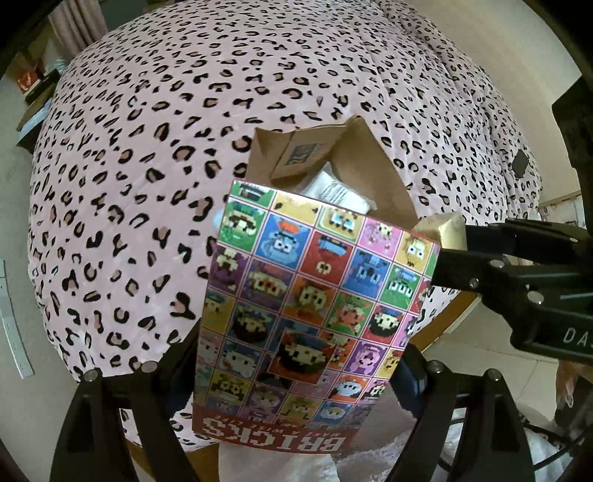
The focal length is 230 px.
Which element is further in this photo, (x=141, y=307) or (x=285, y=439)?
(x=141, y=307)

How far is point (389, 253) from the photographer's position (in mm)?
74

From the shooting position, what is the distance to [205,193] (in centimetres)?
33.9

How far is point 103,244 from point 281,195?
1.327 ft

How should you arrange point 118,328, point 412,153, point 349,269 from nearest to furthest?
point 349,269
point 118,328
point 412,153

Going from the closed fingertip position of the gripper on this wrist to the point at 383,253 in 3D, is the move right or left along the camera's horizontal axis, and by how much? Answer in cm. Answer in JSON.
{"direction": "right", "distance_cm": 3.1}

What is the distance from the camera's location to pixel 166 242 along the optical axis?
0.324 meters

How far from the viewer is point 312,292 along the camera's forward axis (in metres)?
0.074

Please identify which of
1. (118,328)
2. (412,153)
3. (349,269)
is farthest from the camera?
(412,153)

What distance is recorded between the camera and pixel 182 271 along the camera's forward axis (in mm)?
325

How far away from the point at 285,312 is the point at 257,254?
0.071 feet

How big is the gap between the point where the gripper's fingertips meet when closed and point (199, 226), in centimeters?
26.3

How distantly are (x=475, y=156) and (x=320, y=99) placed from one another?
52.7cm

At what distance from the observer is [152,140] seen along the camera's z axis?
333 millimetres

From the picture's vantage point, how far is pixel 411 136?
1.478ft

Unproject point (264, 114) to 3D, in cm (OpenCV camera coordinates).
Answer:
(-5.5, -25.6, 37.0)

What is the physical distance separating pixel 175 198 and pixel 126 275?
15.7cm

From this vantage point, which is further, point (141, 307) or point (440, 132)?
point (440, 132)

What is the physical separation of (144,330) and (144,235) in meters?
0.159

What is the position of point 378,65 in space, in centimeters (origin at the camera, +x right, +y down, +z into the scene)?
(24.6, -54.0, 46.3)

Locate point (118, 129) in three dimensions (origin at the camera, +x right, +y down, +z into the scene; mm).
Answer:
(-374, -256, 322)

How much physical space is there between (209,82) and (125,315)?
19.04 inches

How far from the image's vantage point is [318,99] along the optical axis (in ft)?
1.283

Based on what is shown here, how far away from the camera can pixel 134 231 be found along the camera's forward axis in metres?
0.316

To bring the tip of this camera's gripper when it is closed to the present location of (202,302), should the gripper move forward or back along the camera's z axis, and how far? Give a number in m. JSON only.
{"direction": "forward", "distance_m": 0.195}

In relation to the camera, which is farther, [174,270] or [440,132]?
[440,132]

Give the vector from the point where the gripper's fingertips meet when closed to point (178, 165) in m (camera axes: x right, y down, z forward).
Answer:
(-0.199, -0.181, 0.207)
